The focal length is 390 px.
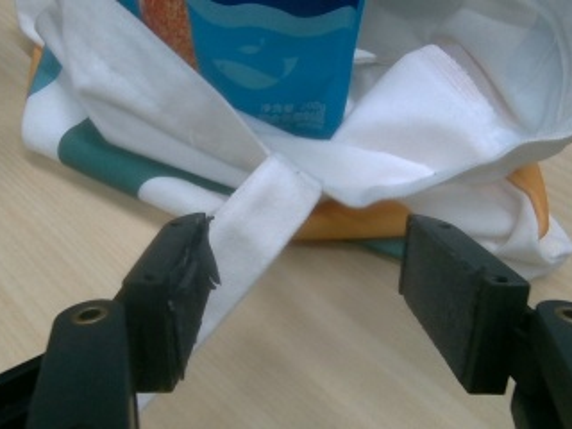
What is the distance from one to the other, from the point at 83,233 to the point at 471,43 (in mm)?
246

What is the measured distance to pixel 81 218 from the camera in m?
0.195

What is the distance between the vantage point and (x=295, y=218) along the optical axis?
132mm

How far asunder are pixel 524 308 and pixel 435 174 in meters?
0.121

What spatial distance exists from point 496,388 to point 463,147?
150mm

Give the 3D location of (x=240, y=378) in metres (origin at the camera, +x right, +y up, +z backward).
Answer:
(-0.019, -0.068, -0.160)

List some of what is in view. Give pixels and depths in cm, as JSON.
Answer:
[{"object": "pouch", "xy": [276, 54], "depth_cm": 18.2}, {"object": "strap", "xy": [260, 229], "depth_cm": 12.1}]

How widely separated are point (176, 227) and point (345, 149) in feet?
0.422

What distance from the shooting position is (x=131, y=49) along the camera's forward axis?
167mm

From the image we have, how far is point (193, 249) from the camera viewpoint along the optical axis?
0.276 ft

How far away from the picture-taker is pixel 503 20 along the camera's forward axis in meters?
0.227

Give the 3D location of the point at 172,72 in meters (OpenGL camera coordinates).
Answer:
(-0.048, 0.061, -0.163)

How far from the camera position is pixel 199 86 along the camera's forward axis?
6.34 inches

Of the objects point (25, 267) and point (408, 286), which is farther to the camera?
point (25, 267)

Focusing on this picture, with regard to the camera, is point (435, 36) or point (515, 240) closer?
point (515, 240)

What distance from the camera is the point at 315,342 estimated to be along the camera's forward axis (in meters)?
0.171

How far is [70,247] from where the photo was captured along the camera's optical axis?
0.186 meters

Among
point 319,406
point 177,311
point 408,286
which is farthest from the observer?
point 319,406
